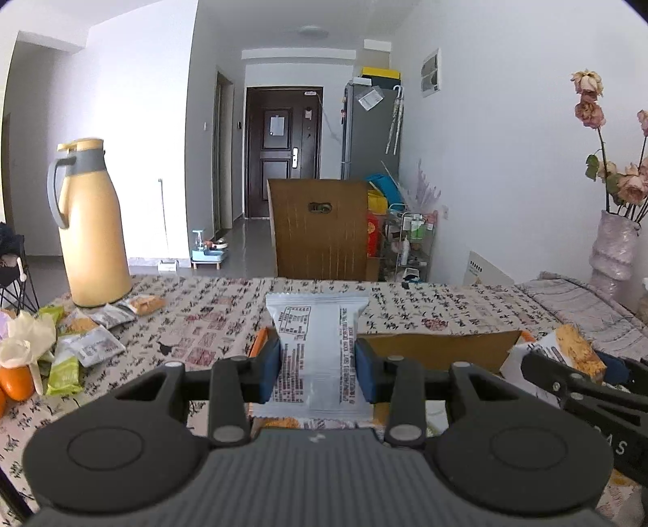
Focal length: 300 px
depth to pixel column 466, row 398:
7.0 cm
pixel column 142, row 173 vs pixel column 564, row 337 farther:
pixel column 142, row 173
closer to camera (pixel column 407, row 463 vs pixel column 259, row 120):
pixel column 407, row 463
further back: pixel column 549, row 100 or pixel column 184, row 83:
pixel column 184, row 83
